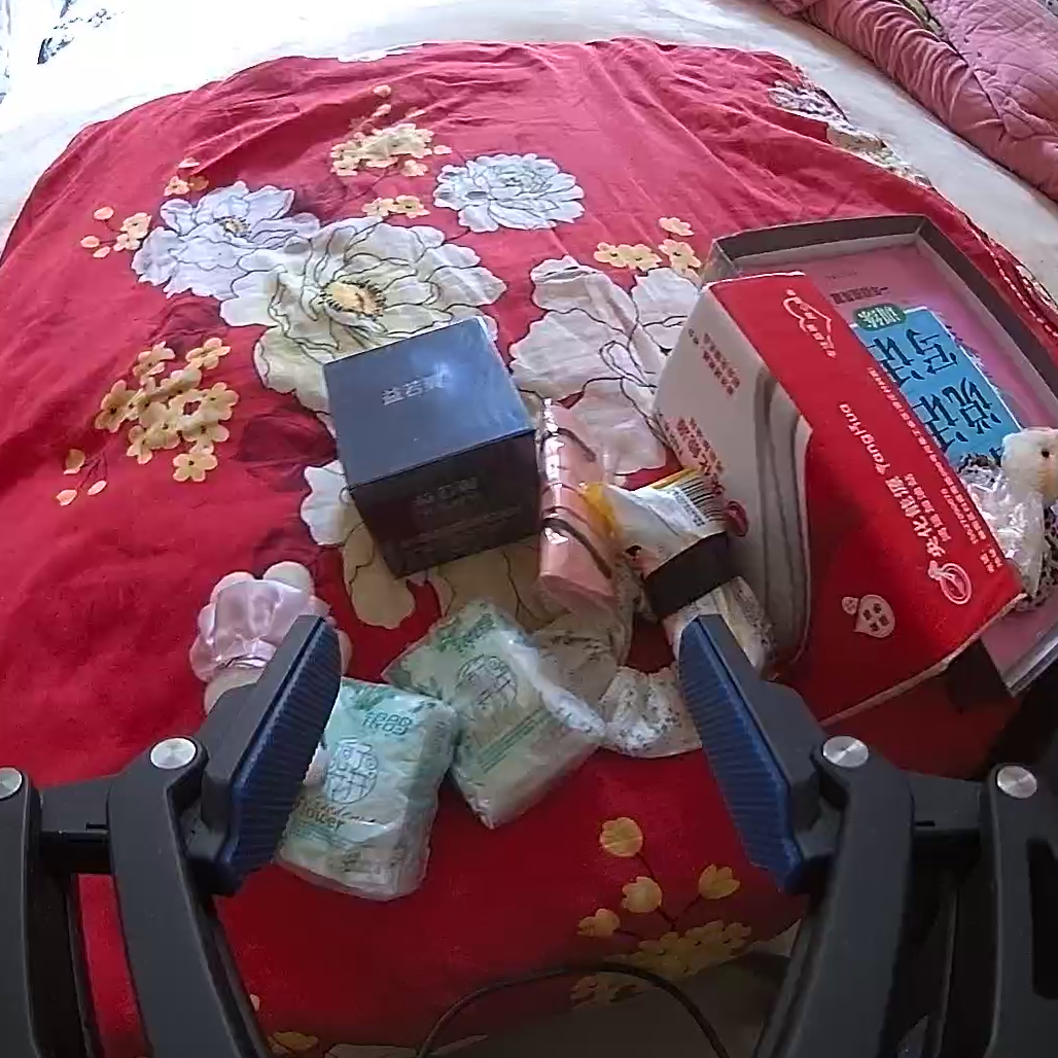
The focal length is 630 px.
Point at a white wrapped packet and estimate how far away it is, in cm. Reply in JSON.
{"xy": [665, 514], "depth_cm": 24.7}
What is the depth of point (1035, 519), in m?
0.22
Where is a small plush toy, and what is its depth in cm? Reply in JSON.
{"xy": [1046, 462], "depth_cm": 25.6}
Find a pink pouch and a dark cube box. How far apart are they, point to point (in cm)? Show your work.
Pink pouch: at (572, 534), depth ≈ 23.4 cm
Dark cube box: at (433, 431), depth ≈ 23.9 cm
Offset in the image plane ≈ 6.5 cm
Depth offset = 23.9 - 23.4 = 0.5 cm
Total distance = √(offset in the image plane² + depth offset²) = √(6.5² + 0.5²) = 6.5 cm
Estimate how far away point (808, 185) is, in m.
0.46
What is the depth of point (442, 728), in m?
0.20
